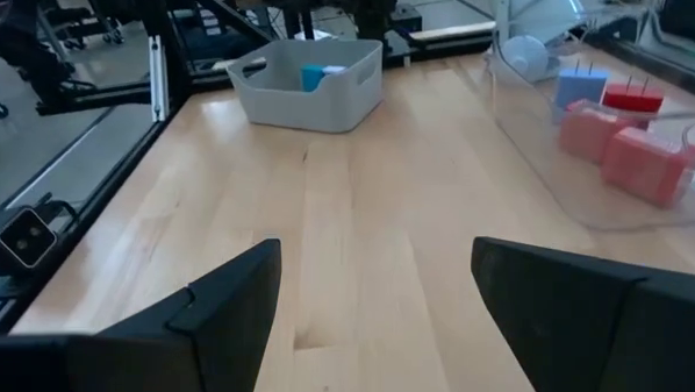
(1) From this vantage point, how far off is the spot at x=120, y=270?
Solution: 34.1 centimetres.
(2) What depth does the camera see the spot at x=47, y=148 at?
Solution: 59.6 centimetres.
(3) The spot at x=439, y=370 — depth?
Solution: 23.0 centimetres.
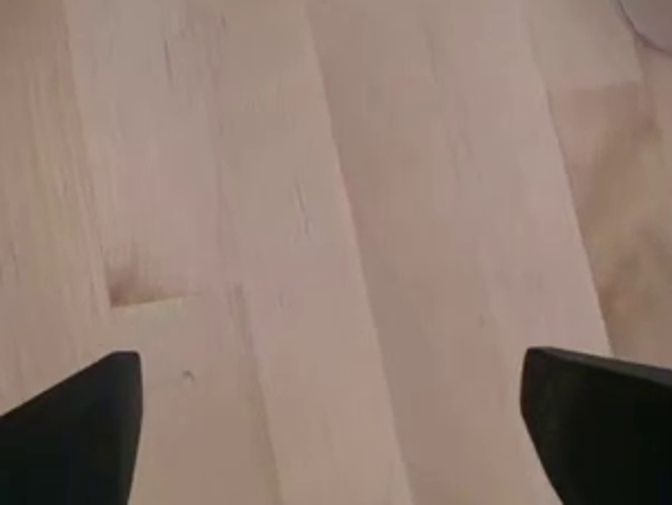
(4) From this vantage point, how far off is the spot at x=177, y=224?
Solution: 26.4 centimetres.
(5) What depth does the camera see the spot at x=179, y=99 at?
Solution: 27.3 centimetres.
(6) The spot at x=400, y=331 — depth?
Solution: 27.8 centimetres.
